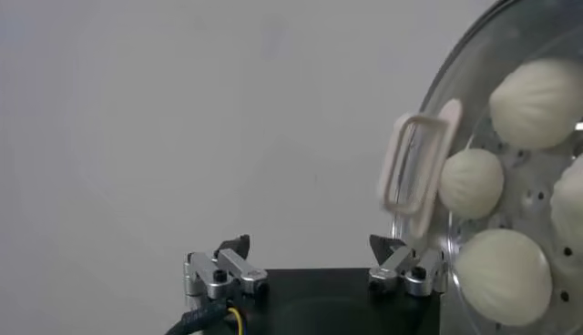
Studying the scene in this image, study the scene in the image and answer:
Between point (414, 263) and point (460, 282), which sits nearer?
point (414, 263)

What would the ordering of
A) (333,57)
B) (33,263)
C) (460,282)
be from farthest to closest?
(33,263) → (333,57) → (460,282)

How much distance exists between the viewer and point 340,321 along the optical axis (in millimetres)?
127

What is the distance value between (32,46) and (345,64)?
584mm

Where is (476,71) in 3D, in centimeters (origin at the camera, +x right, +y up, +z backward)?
(19.7, 10.6, -32.0)

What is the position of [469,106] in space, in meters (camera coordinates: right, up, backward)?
(0.205, 0.074, -0.347)

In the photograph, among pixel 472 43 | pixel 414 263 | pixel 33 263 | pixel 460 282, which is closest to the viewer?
pixel 414 263

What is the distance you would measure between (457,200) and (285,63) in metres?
0.368

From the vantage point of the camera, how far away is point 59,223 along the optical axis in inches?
22.64

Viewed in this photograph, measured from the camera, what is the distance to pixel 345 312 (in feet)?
0.438

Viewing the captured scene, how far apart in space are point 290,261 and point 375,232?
17.0 cm

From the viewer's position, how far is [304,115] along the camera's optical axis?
0.547 metres

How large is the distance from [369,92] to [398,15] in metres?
0.137

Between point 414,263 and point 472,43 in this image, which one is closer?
point 414,263

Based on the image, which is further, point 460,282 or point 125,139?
point 125,139

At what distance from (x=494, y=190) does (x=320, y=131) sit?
1.013 feet

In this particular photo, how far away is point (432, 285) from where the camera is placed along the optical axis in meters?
0.152

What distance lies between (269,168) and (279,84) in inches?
6.11

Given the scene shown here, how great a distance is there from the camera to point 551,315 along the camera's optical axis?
0.223 m

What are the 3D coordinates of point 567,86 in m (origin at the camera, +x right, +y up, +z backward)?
(0.208, 0.063, -0.225)

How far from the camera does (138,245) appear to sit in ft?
1.873

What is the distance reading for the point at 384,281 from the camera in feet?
0.487

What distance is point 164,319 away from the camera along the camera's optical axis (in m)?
0.570
